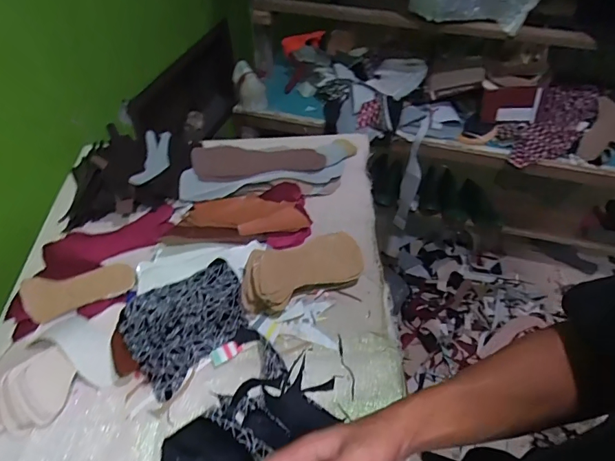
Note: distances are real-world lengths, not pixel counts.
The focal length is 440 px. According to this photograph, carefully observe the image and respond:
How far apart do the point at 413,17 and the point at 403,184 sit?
0.42m

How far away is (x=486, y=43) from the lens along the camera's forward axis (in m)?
1.04

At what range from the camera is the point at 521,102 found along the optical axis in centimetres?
105.2

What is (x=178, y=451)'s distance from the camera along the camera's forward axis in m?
0.54

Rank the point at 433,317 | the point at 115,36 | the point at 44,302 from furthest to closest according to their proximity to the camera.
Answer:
the point at 433,317 > the point at 115,36 > the point at 44,302

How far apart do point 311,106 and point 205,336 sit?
786mm

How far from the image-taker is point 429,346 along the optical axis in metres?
1.39

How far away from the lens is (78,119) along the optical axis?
1.18 metres

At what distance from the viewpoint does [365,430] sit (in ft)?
1.14

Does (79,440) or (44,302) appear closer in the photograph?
(79,440)

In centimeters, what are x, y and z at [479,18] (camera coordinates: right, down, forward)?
(38.6, -47.6, 99.3)

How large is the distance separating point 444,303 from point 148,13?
50.35 inches

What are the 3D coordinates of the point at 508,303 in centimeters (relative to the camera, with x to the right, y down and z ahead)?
(65.7, 23.7, 144.3)

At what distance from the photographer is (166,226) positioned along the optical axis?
2.556 feet

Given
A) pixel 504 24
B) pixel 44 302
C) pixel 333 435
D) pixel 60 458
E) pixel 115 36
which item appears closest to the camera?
pixel 333 435

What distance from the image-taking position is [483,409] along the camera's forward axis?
0.37 metres

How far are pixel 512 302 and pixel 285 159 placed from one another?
998 mm

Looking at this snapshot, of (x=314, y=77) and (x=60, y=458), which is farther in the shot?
(x=314, y=77)

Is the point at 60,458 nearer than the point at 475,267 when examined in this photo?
Yes

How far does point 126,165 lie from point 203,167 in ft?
0.45

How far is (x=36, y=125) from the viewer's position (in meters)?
1.11

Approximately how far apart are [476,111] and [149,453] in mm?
1026

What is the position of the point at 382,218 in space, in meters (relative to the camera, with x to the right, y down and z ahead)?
(0.278, -0.045, 1.647)
